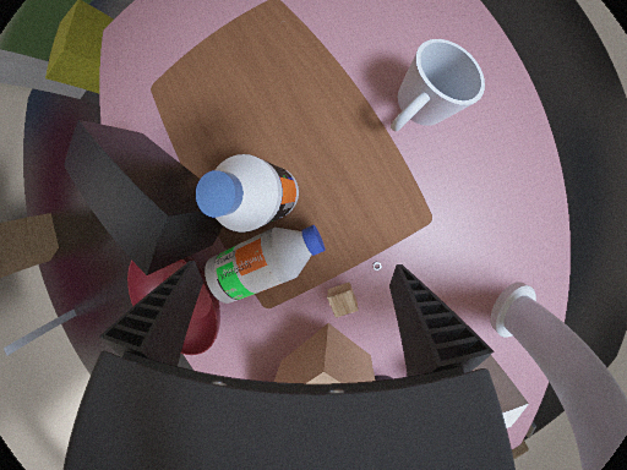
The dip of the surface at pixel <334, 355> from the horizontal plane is 90 deg.
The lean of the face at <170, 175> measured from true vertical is 0 deg.
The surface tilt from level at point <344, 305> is 0 deg.
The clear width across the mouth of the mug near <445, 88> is 64 millimetres.
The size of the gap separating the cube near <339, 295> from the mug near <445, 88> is 177 millimetres.
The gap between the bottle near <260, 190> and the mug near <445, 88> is 114 millimetres.
